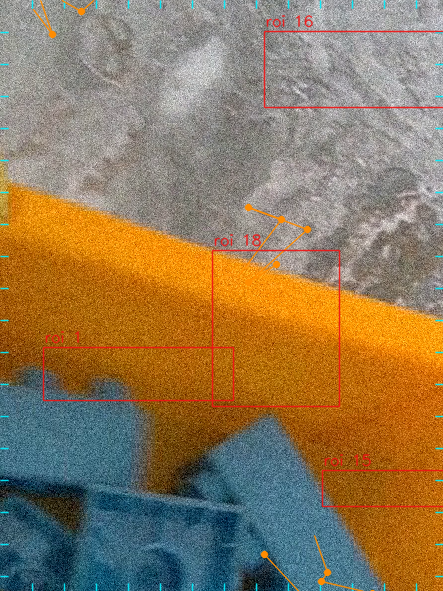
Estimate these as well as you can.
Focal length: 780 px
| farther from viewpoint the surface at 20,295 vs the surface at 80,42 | The surface at 80,42. |
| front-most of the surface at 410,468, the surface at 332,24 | The surface at 410,468. |
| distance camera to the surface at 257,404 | 185mm. |
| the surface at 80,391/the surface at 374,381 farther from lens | The surface at 80,391. |
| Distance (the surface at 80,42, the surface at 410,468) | 152mm. |
